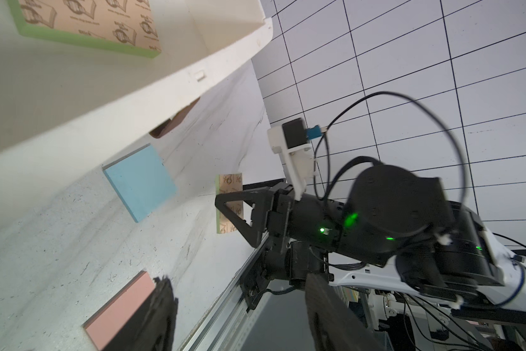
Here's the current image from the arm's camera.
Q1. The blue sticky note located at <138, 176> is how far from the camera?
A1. 30.0 cm

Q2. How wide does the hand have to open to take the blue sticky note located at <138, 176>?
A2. 7.6 cm

